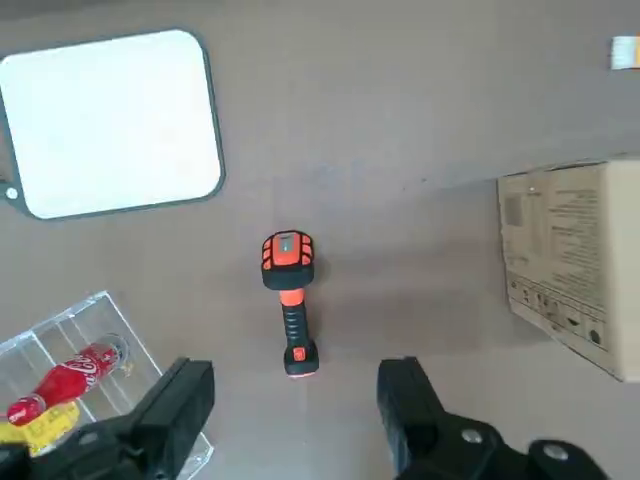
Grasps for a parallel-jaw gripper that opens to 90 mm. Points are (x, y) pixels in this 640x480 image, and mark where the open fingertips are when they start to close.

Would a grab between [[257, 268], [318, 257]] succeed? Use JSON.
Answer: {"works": true}

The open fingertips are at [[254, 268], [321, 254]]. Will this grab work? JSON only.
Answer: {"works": true}

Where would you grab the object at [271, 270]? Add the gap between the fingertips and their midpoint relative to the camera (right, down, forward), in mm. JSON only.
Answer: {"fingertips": [[255, 265], [320, 256]], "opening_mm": 87, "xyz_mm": [-47, 22, 510]}

